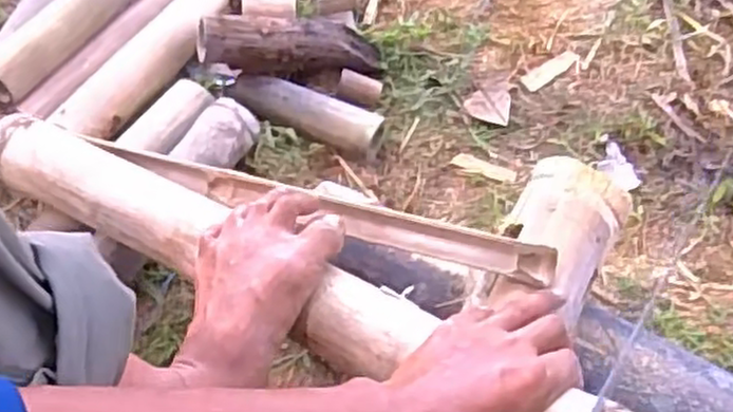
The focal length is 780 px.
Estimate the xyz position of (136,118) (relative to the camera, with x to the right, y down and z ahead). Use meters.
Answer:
(-0.253, -0.096, 0.855)

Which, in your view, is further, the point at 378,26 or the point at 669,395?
the point at 378,26

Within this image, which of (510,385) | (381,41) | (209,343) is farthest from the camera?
(381,41)

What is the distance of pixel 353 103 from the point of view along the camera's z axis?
906 mm

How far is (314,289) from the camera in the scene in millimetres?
578

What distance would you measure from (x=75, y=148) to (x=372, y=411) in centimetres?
42.7

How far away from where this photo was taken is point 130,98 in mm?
872

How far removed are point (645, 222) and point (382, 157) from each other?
30.1 cm

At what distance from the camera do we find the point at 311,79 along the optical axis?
36.99 inches

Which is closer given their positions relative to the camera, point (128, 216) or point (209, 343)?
point (209, 343)

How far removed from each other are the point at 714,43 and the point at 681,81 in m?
0.087

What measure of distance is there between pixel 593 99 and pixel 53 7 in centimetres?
64.7

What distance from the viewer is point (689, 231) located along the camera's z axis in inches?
33.37

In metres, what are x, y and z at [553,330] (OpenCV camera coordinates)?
(0.126, 0.084, 0.523)

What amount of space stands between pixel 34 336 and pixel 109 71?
0.541 meters

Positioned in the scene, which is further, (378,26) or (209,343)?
(378,26)

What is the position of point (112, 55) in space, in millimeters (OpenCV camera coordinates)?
(-292, -173, 893)

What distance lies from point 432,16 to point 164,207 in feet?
1.655

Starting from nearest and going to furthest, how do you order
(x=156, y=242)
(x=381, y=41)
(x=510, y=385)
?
1. (x=510, y=385)
2. (x=156, y=242)
3. (x=381, y=41)

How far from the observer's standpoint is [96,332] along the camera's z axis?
1.395 feet

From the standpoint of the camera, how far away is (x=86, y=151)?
2.368 ft

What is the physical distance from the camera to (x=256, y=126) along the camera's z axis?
85.4 cm

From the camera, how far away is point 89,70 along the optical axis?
0.880 meters
